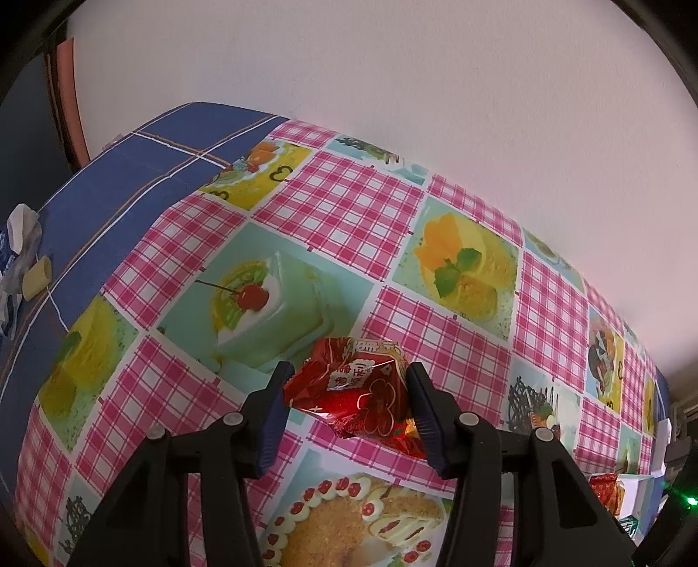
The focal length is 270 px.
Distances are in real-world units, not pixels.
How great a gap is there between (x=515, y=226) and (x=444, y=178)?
104 millimetres

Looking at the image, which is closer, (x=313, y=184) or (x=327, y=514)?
(x=327, y=514)

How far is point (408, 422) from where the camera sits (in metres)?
0.097

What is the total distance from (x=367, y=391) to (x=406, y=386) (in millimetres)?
16

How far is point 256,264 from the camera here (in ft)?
0.615

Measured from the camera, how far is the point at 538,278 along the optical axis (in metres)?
0.236

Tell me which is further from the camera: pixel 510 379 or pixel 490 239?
pixel 490 239

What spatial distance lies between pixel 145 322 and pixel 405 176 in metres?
0.278

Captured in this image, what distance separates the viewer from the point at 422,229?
0.234 meters

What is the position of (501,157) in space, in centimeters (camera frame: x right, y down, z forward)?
(17.1, -15.8, 23.2)

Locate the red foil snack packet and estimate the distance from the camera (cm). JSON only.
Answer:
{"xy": [356, 399], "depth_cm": 9.9}

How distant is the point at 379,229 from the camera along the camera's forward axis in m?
0.226

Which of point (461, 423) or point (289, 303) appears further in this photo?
point (289, 303)

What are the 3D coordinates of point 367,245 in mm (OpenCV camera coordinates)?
(16, -44, 216)

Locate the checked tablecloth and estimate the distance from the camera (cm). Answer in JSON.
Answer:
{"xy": [349, 210], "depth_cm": 23.1}

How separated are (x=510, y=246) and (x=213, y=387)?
0.973 ft

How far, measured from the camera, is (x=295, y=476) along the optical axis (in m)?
0.126

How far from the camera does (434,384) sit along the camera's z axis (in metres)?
0.170

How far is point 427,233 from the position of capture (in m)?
0.233
